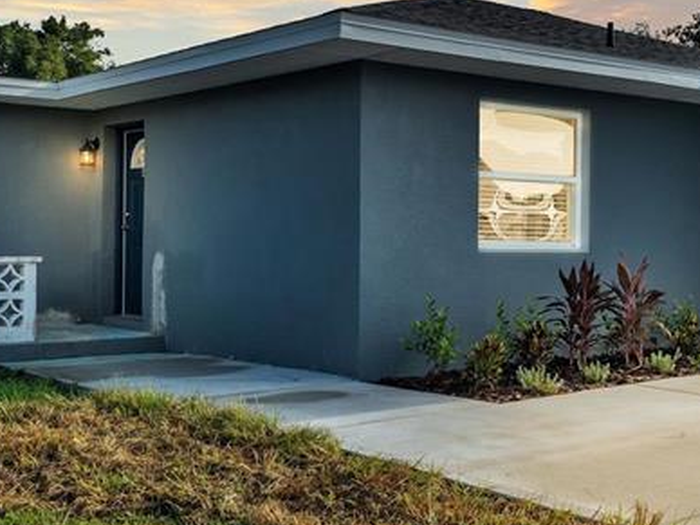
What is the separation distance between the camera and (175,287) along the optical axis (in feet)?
35.1

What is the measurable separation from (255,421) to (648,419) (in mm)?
2397

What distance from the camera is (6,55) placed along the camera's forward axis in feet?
121

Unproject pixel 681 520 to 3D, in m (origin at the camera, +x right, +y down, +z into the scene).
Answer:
(1.35, 1.05, 4.34)

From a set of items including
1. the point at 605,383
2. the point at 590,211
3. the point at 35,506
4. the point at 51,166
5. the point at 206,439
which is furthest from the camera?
the point at 51,166

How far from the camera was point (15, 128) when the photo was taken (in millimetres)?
11672

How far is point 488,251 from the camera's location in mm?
9206

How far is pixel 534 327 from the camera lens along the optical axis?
8.58 m

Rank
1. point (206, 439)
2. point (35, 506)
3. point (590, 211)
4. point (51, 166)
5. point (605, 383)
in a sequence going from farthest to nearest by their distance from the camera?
point (51, 166) > point (590, 211) > point (605, 383) > point (206, 439) > point (35, 506)

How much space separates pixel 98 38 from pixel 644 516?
39065 millimetres

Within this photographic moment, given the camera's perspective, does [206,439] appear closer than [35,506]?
No

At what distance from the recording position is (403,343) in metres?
8.62

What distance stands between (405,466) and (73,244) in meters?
7.57

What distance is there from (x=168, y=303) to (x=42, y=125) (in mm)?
2580

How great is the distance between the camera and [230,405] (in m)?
7.09

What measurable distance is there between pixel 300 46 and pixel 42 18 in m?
34.4

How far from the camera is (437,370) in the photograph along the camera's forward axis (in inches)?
339

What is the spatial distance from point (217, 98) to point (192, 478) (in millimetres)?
5480

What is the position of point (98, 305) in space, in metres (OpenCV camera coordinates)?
(-2.68, 0.45, 12.30)

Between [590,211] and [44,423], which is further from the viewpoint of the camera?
[590,211]

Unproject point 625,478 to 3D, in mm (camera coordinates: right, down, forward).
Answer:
(1313, 1034, 5114)

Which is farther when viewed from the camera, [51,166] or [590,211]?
[51,166]

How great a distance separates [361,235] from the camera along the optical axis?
8376 millimetres
